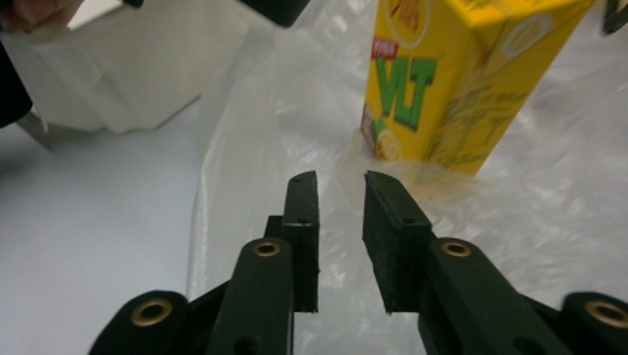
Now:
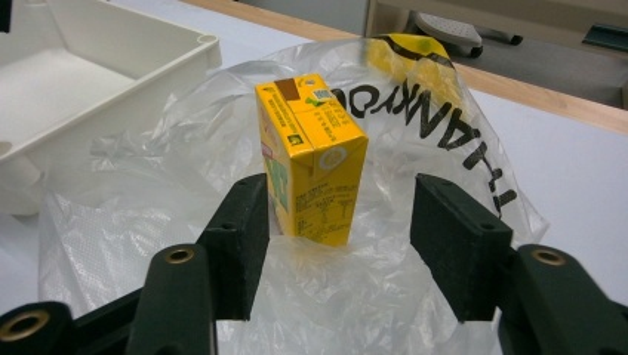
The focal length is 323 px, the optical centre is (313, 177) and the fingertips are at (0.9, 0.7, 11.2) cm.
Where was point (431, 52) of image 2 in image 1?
out of view
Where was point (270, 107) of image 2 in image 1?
out of view
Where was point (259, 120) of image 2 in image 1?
[381, 3]
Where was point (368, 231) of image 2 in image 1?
[498, 169]
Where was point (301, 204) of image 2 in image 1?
[449, 115]
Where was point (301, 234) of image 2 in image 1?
[430, 160]
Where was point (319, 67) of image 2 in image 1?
out of view
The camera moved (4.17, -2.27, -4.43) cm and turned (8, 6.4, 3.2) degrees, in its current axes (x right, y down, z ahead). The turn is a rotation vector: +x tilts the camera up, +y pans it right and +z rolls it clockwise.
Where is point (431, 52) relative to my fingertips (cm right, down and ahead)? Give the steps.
In image 1: out of view, so can't triangulate
Depth by eye ≈ 21.8 cm
Right of the camera ≈ 8.1 cm
Down from the camera ≈ -8.5 cm
From the fingertips = (right, down, depth) − fingertips = (8.1, -8.5, 21.8) − (0.9, 0.7, 11.2) = (7.2, -9.2, 10.6) cm
Would the fingertips close on that exact spot? no
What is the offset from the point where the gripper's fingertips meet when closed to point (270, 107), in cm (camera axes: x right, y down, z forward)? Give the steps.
In image 1: out of view, so can't triangulate
Depth by eye ≈ 16.6 cm
Right of the camera = (x − centre x) × depth ÷ focal length = (270 − 313) × 16.6 ÷ 323 = -2.2 cm
Down from the camera = (y − centre y) × depth ÷ focal length = (107 − 177) × 16.6 ÷ 323 = -3.6 cm
From the fingertips = (right, down, depth) − fingertips = (-2.2, -3.6, 16.6) − (0.9, 0.7, 11.2) = (-3.1, -4.3, 5.4) cm
Would the fingertips close on that exact spot? no
